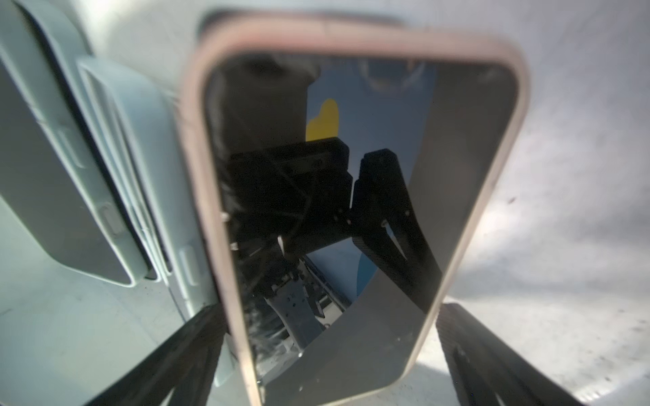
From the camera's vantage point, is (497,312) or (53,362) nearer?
(497,312)

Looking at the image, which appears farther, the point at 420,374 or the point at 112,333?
the point at 112,333

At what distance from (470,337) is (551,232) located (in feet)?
0.14

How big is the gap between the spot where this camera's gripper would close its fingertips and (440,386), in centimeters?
8.6

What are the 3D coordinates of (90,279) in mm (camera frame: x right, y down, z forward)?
(-168, 57, 163)

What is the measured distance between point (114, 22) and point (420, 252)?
0.15 meters

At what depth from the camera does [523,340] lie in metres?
0.10

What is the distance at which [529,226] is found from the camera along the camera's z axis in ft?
0.25

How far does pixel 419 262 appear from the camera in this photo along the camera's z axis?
97 millimetres

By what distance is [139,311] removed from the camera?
166 mm

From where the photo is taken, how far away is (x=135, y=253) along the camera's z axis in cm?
12.2

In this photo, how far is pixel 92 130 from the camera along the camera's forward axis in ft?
0.30

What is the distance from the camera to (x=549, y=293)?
0.278 ft

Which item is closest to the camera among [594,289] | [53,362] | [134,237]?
[594,289]

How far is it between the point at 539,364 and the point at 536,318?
2.7cm

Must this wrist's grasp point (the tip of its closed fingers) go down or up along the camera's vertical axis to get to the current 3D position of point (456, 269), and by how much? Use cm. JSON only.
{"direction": "up", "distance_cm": 2.2}

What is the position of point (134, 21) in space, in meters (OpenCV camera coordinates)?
(-0.072, -0.061, 0.086)

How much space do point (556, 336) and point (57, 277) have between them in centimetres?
28.0

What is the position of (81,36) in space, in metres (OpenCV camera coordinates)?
(-0.101, -0.061, 0.094)

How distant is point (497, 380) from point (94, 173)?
0.17 metres

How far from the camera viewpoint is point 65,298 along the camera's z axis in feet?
0.50

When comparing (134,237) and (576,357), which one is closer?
(576,357)

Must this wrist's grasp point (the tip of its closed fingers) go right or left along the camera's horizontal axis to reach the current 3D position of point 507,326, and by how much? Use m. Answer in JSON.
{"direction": "right", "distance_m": 0.073}

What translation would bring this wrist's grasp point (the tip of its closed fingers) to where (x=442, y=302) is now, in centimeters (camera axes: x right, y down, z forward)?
(4.8, -0.6, 0.7)

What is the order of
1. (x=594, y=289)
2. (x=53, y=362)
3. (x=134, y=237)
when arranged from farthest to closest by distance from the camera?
(x=53, y=362) → (x=134, y=237) → (x=594, y=289)

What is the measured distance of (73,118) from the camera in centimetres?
9.0

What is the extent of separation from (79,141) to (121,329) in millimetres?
133
